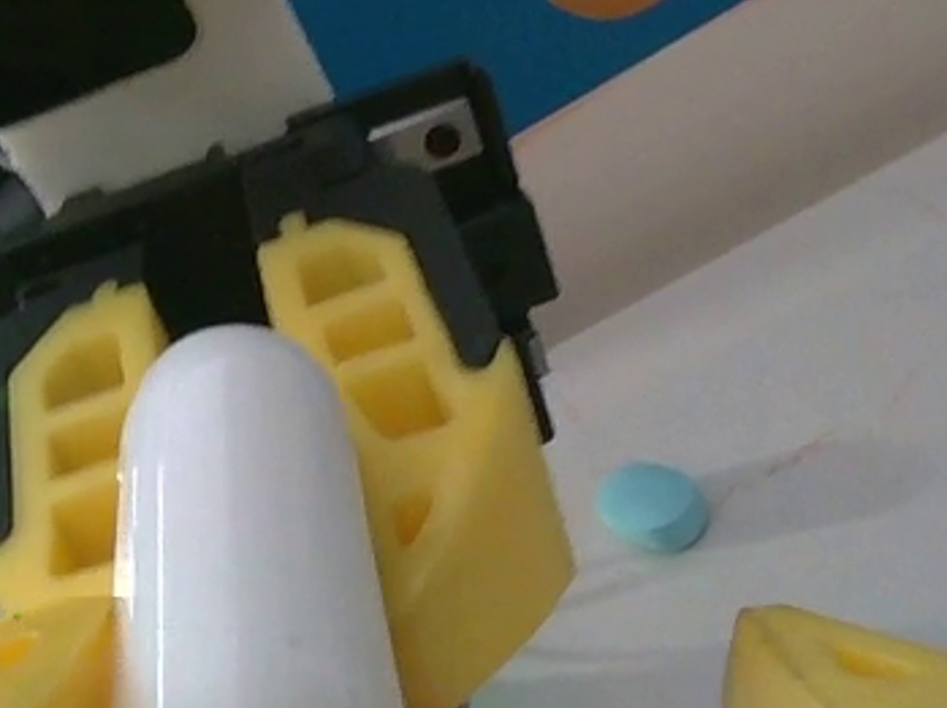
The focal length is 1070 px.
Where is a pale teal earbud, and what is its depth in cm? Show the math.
Pixel: (649, 508)
Opposite edges: (597, 494), (708, 521)
Apparent size = √((708 - 597)² + (521 - 494)²) = 114 px
Physical size ≈ 5.9 cm
Depth = focal length × physical size / apparent size = 1070 × 5.9 / 114 = 55.4 cm
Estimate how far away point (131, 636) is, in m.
0.082
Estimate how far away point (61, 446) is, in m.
0.132
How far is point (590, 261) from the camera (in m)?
0.788
